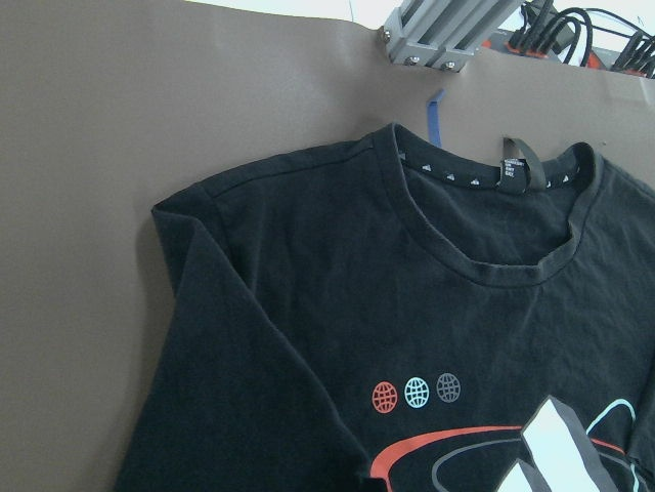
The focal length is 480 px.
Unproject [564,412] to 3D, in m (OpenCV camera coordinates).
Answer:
(0.164, 0.113, 0.329)

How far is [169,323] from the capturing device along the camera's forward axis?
0.836 ft

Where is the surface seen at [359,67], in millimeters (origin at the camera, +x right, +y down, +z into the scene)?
(23, -132, 347)

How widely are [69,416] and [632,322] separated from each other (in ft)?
1.295

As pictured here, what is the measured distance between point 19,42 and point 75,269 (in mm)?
134

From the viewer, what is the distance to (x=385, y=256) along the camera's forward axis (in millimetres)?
309

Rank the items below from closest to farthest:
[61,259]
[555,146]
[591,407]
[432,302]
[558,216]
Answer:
[61,259], [432,302], [591,407], [558,216], [555,146]

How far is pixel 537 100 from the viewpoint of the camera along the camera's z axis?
0.409 metres

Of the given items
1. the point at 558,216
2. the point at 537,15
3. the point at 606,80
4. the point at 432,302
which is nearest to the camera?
the point at 432,302

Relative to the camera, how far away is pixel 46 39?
271 mm

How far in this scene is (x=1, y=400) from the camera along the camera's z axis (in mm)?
219

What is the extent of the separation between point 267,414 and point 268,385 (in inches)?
0.56

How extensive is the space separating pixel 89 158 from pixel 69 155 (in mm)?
10

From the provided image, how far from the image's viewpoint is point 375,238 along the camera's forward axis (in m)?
0.310

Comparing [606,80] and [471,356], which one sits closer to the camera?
[471,356]

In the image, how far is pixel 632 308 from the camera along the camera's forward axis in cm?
38.0

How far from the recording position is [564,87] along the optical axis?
0.427 m

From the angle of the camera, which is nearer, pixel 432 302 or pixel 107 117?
pixel 107 117

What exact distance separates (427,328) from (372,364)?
4.8 cm

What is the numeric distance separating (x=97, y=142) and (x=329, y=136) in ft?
0.469

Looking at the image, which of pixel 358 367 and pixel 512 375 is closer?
pixel 358 367

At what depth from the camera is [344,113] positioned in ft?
1.092

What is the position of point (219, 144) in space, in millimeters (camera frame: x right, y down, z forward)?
(-67, -65, 293)
